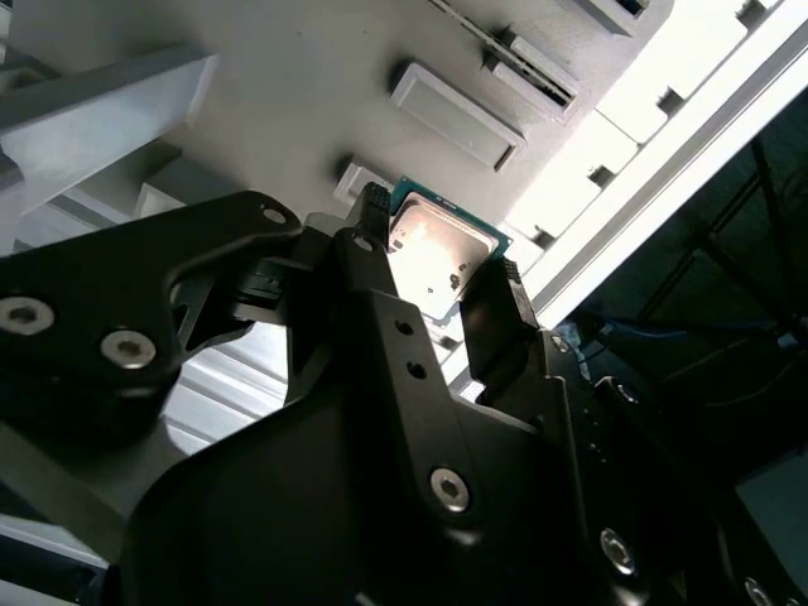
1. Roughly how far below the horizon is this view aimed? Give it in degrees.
54
